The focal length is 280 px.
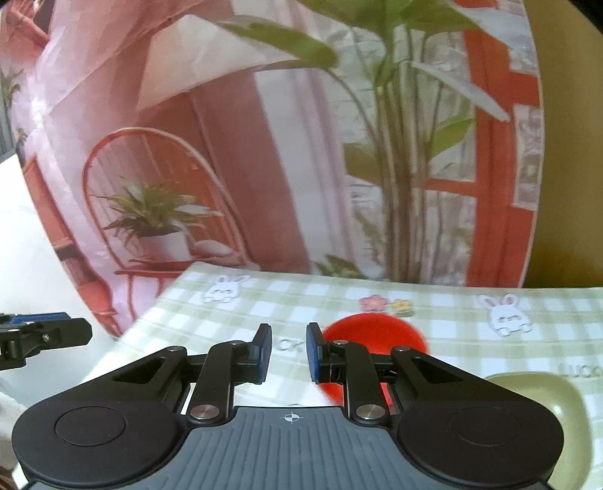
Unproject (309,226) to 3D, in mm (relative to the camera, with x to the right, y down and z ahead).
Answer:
(37, -62, 479)

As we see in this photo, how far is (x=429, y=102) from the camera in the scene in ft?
0.93

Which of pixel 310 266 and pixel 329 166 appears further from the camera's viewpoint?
pixel 310 266

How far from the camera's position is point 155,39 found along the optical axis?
0.30 metres

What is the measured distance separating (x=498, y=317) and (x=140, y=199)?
689mm

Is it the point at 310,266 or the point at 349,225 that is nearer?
the point at 349,225

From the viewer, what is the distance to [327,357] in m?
0.10

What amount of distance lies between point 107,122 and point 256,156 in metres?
0.33

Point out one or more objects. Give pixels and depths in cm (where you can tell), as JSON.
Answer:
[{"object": "red bowl", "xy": [371, 339], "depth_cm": 30.5}, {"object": "green plate", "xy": [543, 396]}]

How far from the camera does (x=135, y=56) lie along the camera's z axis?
327 mm

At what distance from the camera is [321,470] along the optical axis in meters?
0.04

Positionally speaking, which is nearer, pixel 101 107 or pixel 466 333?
pixel 466 333

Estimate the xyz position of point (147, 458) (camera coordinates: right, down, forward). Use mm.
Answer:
(-26, 36, 38)

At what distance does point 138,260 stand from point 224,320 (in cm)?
40.3

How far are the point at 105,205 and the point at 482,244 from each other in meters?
0.78

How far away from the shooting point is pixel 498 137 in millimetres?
270

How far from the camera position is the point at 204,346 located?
1.275 ft

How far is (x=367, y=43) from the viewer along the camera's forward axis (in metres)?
0.26
